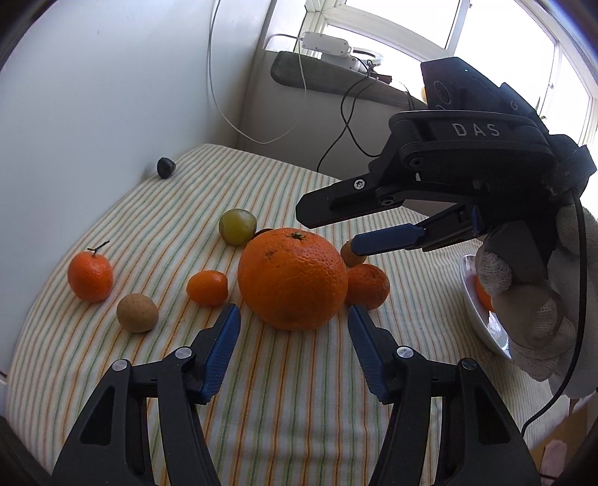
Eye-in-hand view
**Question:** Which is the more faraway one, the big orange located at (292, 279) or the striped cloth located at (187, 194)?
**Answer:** It would be the striped cloth.

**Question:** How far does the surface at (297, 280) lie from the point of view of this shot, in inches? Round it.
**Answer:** 5 in.

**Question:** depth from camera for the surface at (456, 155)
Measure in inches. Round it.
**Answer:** It's 3 in away.

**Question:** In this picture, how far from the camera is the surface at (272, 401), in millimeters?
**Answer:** It's about 114 mm away.

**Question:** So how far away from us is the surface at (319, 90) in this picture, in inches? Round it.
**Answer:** 16 in.

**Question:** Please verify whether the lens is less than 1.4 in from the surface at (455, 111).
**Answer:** no

